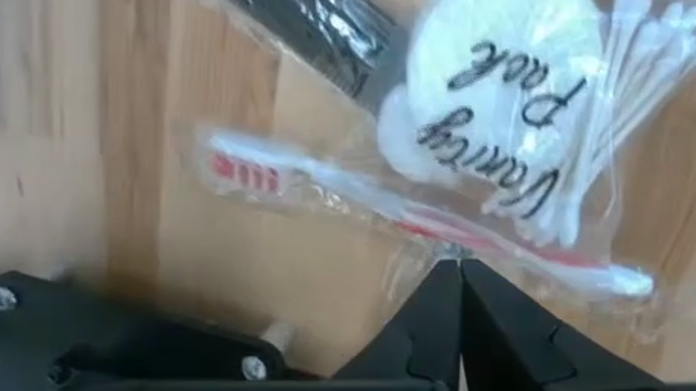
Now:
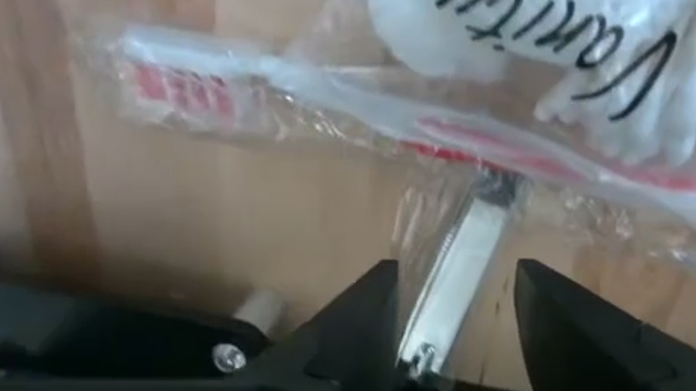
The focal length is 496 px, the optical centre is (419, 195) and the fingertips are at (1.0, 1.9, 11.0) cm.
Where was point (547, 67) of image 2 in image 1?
[485, 183]
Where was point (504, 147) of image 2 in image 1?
[458, 230]
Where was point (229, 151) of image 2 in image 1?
[272, 218]
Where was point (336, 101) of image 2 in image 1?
[352, 192]
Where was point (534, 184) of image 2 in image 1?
[482, 254]
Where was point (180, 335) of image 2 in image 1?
[217, 348]
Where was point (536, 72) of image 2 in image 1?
[479, 185]
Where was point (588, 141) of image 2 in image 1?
[515, 229]
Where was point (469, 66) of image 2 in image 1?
[438, 178]
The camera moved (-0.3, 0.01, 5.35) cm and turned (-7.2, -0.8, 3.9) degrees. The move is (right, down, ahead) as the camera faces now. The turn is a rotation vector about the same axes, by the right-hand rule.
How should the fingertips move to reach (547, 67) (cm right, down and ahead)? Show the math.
Same point in image 1: (485, 183)
Lens distortion: small
Corrected for the turn = (485, 183) rotated by (7.2, 0.8, -3.9) degrees = (490, 115)
Disparity in x = 490 - 547 = -57 px
Pixels from centre = 490 - 419 = 71 px
Depth = (focal length × move right - pixels from centre × move ahead) / disparity = (496 × (-0.3) - 71 × 5.35) / (-57) = (-148.8 - 379.85) / (-57) = -528.65 / (-57) = 9.3 cm
Right of the camera = (x - centre x) × depth / focal length = (547 - 419) × 9.3 / 496 = 2.4 cm
Down from the camera = (y - centre y) × depth / focal length = (67 - 195) × 9.3 / 496 = -2.4 cm
Offset = (right, down, depth) - fingertips = (2.4, -2.4, 9.3) - (1.0, 1.9, 11.0) = (1.4, -4.3, -1.7) cm
Between the fingers? no
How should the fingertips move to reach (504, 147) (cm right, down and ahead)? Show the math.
Same point in image 1: (458, 230)
Lens distortion: small
Corrected for the turn = (458, 230) rotated by (7.2, 0.8, -3.9) degrees = (465, 165)
Disparity in x = 465 - 504 = -39 px
Pixels from centre = 465 - 419 = 46 px
Depth = (focal length × move right - pixels from centre × move ahead) / disparity = (496 × (-0.3) - 46 × 5.35) / (-39) = (-148.8 - 246.1) / (-39) = -394.9 / (-39) = 10.1 cm
Right of the camera = (x - centre x) × depth / focal length = (504 - 419) × 10.1 / 496 = 1.7 cm
Down from the camera = (y - centre y) × depth / focal length = (147 - 195) × 10.1 / 496 = -1.0 cm
Offset = (right, down, depth) - fingertips = (1.7, -1.0, 10.1) - (1.0, 1.9, 11.0) = (0.7, -2.9, -0.9) cm
Between the fingers? no
